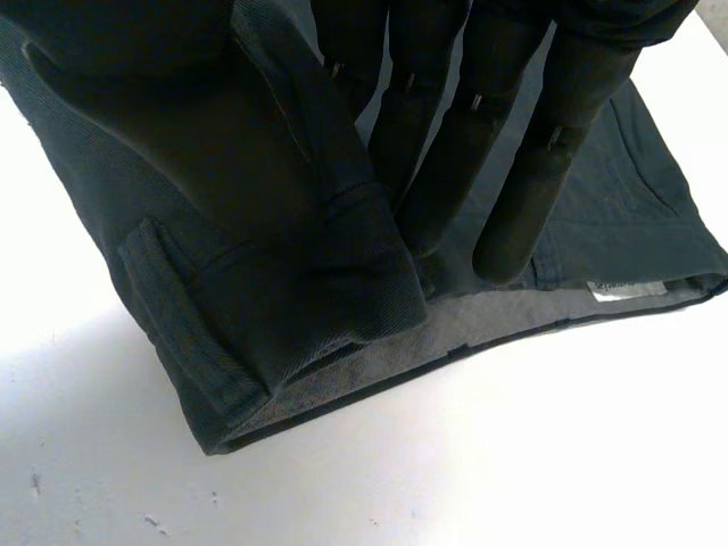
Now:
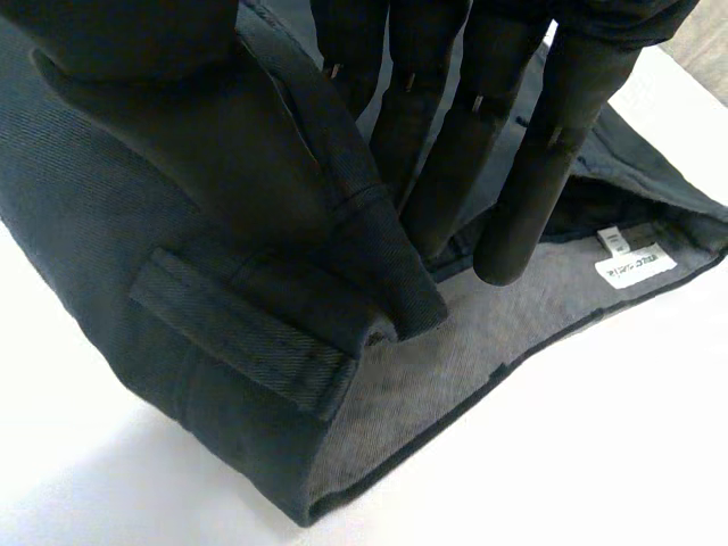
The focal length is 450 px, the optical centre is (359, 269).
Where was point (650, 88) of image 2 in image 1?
[693, 87]
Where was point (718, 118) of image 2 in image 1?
out of view
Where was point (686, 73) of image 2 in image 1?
out of view
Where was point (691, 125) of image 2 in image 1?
[726, 133]
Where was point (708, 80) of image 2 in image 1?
out of view
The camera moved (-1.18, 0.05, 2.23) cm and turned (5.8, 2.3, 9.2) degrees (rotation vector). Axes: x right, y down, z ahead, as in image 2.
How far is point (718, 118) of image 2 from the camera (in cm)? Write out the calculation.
Same point in image 1: out of view, so can't triangulate
Estimated depth ≈ 53.2 cm
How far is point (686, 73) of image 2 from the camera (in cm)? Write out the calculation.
Same point in image 1: out of view, so can't triangulate
Estimated depth ≈ 59.2 cm
